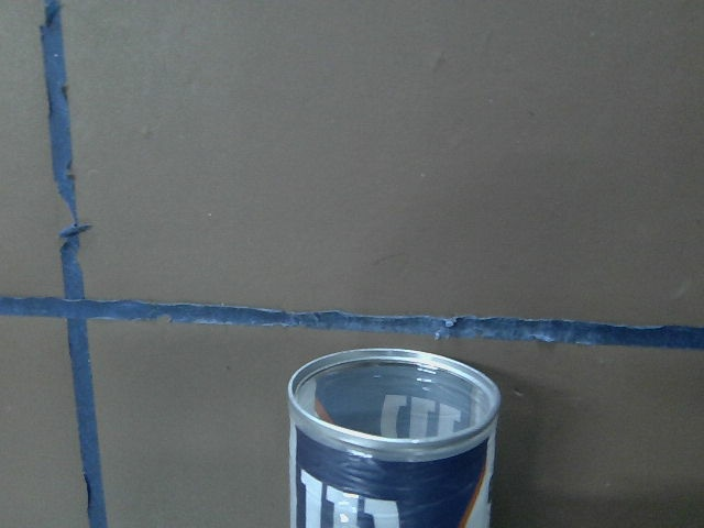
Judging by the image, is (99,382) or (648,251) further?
(99,382)

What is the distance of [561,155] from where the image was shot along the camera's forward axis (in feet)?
0.655

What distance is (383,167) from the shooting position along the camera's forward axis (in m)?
0.210

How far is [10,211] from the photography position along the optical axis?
236mm

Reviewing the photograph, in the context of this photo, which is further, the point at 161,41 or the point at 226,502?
the point at 226,502

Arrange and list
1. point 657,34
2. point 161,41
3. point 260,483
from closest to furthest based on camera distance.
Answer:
point 657,34
point 161,41
point 260,483

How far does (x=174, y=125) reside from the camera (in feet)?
0.717

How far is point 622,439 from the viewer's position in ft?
0.711

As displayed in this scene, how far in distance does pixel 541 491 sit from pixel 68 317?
0.231 meters

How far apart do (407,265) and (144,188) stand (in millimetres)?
120

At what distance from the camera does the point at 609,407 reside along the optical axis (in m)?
0.215

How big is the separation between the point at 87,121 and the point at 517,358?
0.212 meters

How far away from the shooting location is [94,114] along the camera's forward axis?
223mm

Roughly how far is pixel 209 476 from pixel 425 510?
13.0 cm

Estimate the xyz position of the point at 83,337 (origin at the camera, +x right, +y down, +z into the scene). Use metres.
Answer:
(-0.128, 0.033, 0.243)

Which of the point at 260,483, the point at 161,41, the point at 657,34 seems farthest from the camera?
the point at 260,483

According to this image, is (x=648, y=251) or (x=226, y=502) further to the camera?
(x=226, y=502)

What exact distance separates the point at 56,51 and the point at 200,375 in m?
0.156

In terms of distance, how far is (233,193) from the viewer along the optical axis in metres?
0.220

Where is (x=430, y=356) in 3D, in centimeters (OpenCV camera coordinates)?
(3.3, 3.8, 21.7)

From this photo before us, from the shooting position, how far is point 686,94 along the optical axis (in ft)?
0.622

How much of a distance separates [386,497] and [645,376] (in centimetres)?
12.5

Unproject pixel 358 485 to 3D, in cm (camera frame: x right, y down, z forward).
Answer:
(0.2, 6.8, 15.9)
